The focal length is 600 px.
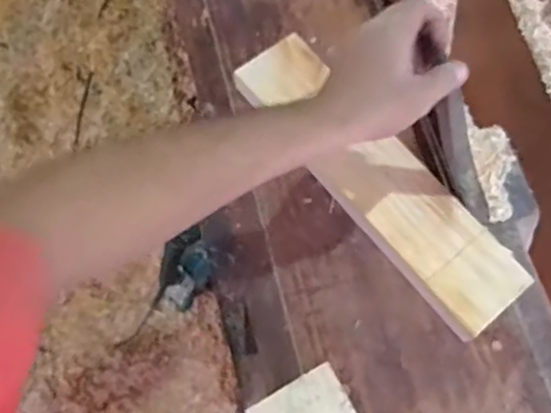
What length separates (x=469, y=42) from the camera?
3.937ft

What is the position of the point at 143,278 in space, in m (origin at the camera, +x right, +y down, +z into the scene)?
(-0.318, 0.173, 1.480)

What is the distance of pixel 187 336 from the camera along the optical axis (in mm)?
1437

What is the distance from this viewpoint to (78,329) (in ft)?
4.738

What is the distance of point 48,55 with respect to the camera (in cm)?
152.5

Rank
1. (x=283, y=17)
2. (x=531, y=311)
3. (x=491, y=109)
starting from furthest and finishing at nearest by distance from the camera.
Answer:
(x=491, y=109) → (x=283, y=17) → (x=531, y=311)

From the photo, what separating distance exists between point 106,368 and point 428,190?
0.941 metres

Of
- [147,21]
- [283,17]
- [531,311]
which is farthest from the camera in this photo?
[147,21]

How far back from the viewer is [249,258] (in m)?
0.830

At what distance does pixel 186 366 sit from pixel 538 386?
872mm

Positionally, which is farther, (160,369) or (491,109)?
(160,369)

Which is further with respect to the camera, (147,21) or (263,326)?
(147,21)

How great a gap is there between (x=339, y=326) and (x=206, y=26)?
1.700 ft

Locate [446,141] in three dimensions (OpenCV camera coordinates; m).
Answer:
(0.237, -0.090, 0.812)

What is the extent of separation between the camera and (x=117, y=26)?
57.51 inches

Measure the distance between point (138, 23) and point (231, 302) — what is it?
88.9 cm

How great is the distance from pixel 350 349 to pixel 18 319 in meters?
0.532

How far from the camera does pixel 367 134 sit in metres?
0.454

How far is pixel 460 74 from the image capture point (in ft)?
1.579

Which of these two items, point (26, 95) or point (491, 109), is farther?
point (26, 95)

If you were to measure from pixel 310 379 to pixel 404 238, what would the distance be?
215mm

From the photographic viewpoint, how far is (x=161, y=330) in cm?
145.1

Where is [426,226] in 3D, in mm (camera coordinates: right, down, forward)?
(198, 25, 776)
